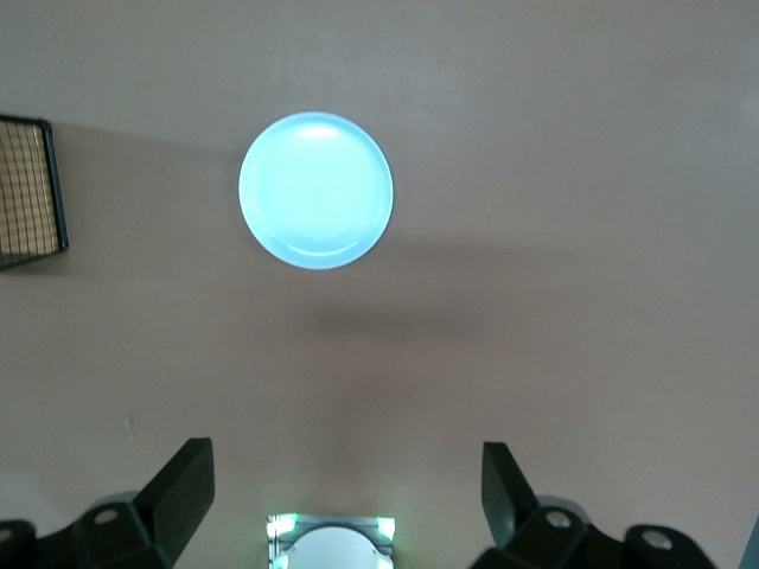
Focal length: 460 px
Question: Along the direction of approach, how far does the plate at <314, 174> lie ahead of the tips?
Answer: 0.418 m

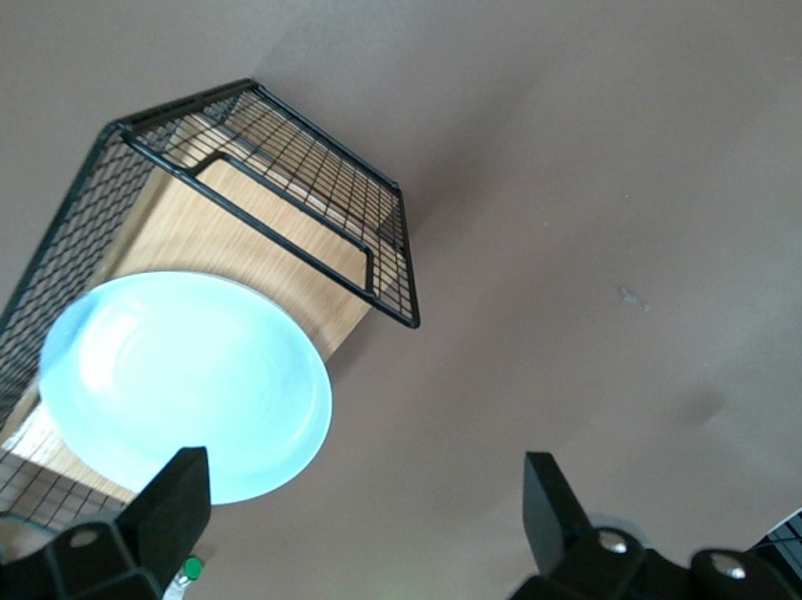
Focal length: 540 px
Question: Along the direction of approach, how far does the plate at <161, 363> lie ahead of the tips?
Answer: 0.189 m

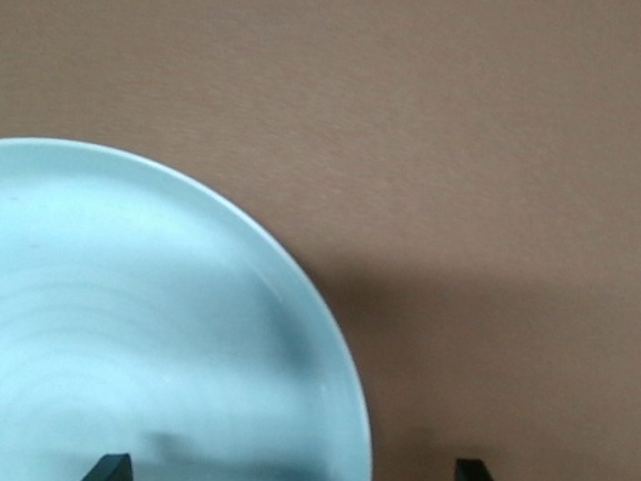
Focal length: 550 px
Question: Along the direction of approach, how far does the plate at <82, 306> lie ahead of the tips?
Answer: 0.010 m

